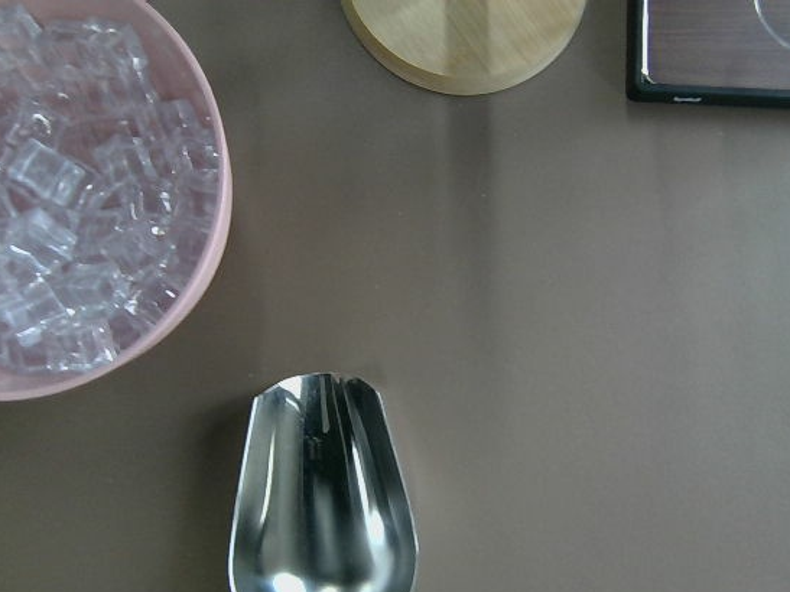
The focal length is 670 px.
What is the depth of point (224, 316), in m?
0.387
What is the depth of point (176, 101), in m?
0.335
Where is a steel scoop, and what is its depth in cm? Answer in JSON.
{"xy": [322, 555], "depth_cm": 35.6}
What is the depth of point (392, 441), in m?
0.366
